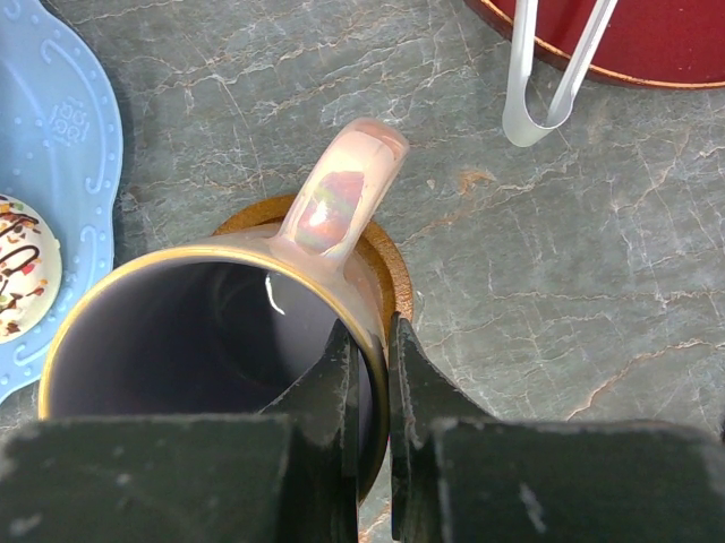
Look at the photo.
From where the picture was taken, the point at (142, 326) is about 14.5 centimeters away.
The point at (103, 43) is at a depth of 24.4 centimeters.
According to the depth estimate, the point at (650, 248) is 25.7 centimeters from the camera.
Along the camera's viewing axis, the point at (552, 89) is 25.4 centimeters out.
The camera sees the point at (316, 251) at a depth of 12.8 centimeters.
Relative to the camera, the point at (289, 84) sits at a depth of 24.8 centimeters.
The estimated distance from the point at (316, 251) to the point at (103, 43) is 19.5 centimeters.
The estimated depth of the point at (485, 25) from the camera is 25.3 centimeters.
